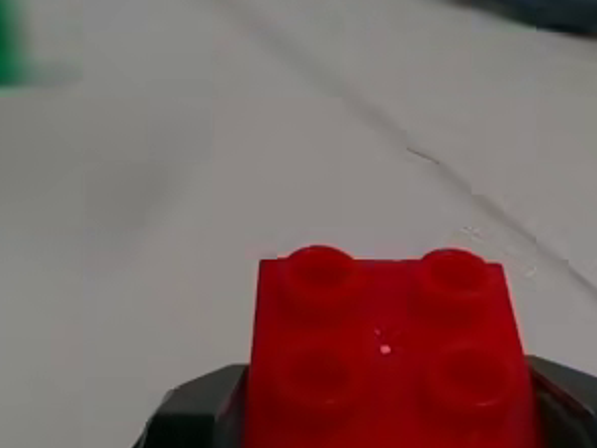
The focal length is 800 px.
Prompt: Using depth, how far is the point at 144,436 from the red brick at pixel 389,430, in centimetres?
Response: 2.5 centimetres

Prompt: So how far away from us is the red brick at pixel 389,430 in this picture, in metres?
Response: 0.078 metres

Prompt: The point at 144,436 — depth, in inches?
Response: 2.7 inches

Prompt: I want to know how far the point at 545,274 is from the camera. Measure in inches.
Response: 12.6 inches

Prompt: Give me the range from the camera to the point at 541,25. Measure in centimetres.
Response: 60.7 centimetres

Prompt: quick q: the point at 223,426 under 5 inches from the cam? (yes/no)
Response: yes

